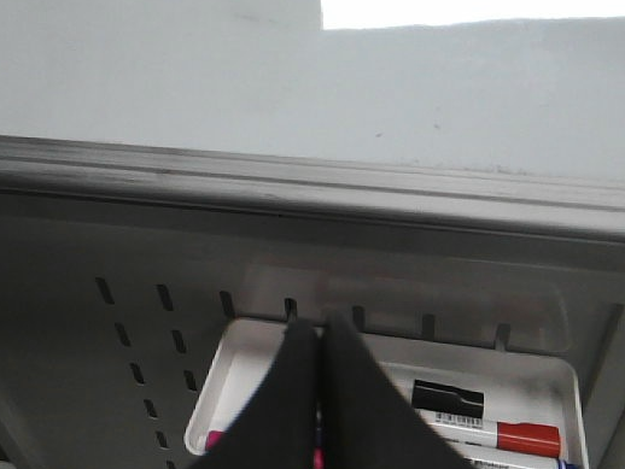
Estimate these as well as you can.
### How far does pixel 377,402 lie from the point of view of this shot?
83 mm.

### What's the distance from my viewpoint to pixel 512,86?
221 mm.

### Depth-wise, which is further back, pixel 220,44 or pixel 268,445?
Pixel 220,44.

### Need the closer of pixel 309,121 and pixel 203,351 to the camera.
Pixel 309,121.

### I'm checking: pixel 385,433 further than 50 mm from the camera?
Yes.

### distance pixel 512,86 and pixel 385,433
179 mm.

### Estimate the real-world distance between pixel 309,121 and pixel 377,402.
165 mm.

